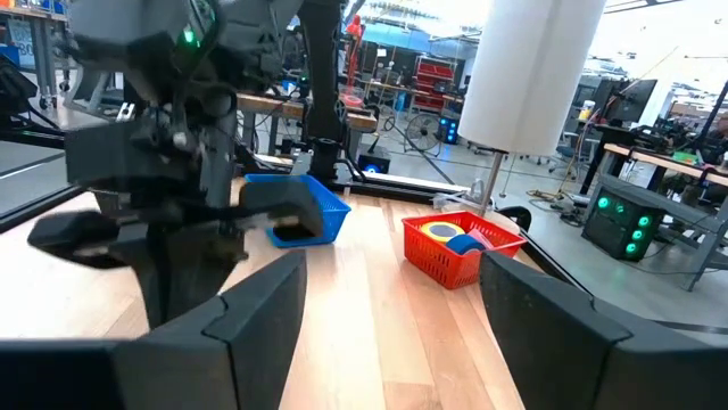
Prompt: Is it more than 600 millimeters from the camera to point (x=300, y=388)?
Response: No.

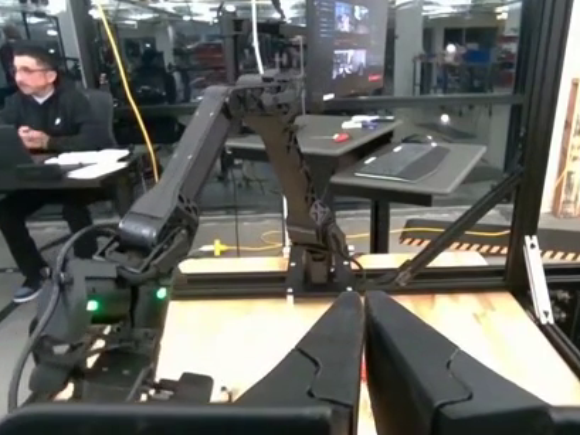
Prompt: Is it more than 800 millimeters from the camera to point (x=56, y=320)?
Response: No.

